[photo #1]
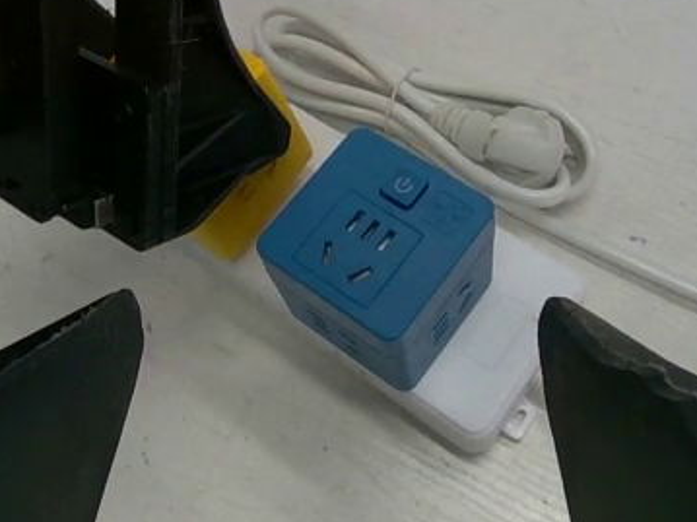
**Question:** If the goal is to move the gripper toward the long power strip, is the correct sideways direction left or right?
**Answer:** right

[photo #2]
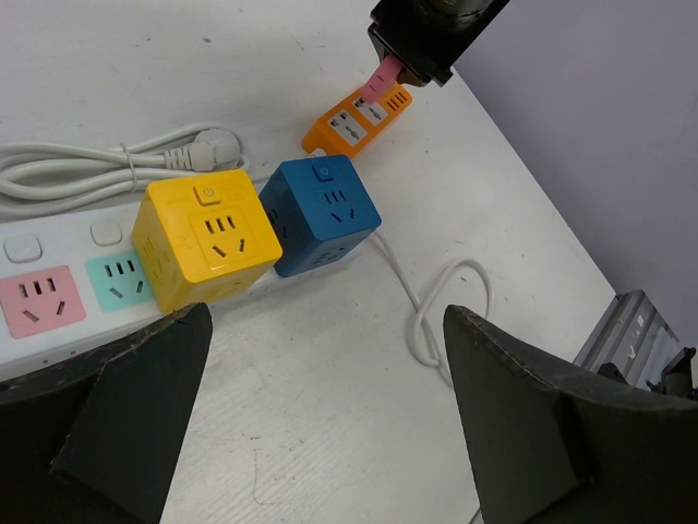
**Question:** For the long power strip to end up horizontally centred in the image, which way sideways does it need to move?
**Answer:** right

